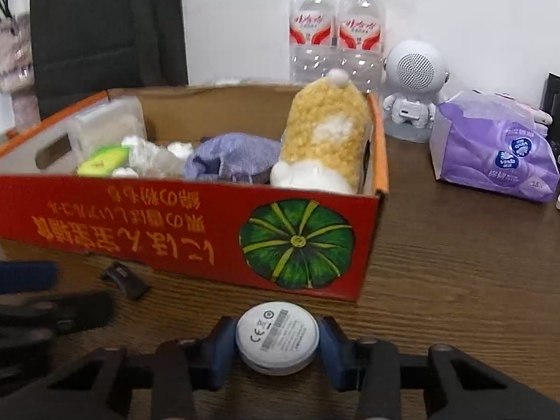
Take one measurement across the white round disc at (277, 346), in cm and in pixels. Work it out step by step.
Actual size ≈ 3.4 cm
Opposite edges: (277, 301), (277, 375)
Apparent size = 375 − 301 = 74 px
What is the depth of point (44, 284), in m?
0.167
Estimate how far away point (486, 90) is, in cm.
40.2
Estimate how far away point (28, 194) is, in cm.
19.8
